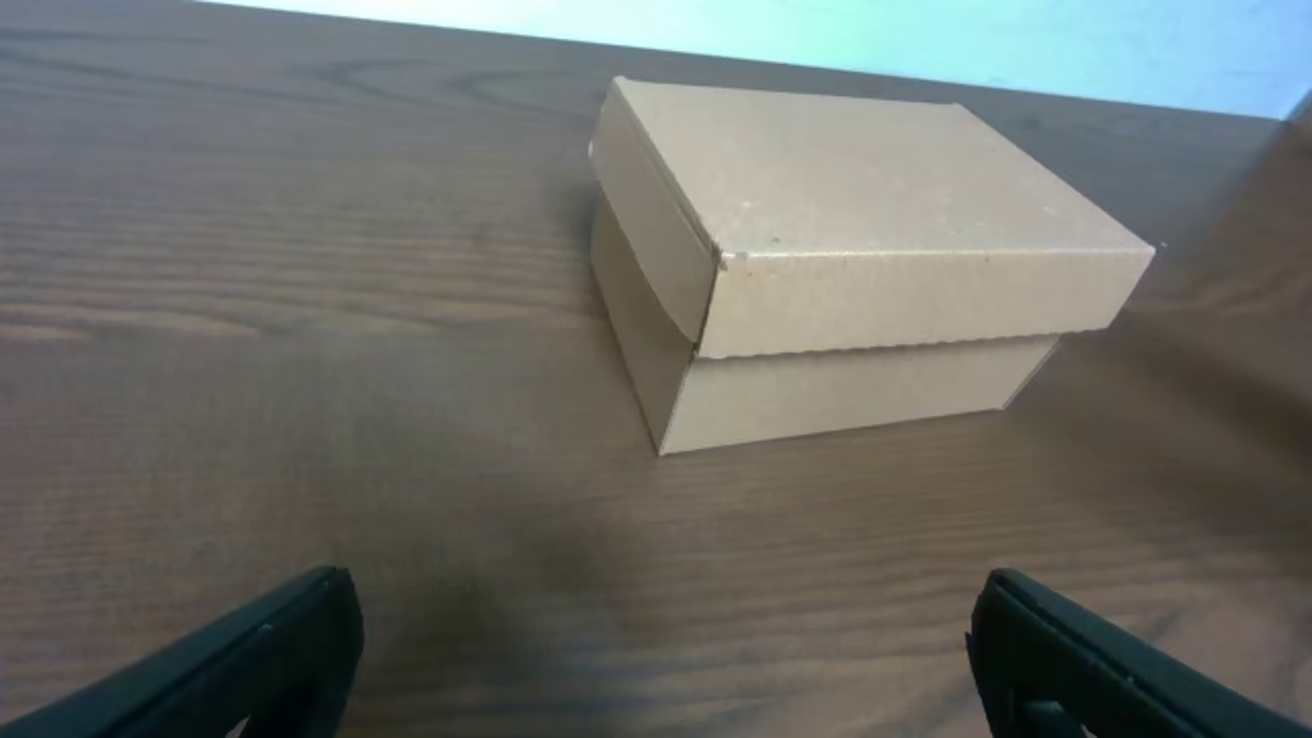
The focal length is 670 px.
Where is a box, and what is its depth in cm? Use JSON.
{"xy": [853, 263], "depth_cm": 21.9}
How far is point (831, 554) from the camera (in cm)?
26.5
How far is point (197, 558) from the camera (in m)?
0.216
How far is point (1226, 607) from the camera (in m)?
0.285
